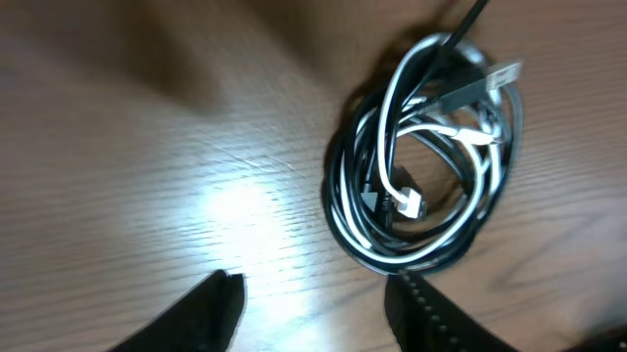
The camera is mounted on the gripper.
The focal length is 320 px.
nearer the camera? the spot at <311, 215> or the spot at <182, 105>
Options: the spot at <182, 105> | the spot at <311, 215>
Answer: the spot at <182, 105>
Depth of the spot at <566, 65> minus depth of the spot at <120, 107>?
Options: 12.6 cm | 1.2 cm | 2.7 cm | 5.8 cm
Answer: 5.8 cm
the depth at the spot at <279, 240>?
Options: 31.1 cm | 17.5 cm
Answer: 17.5 cm
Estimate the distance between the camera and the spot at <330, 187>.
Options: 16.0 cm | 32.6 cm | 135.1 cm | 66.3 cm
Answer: 16.0 cm
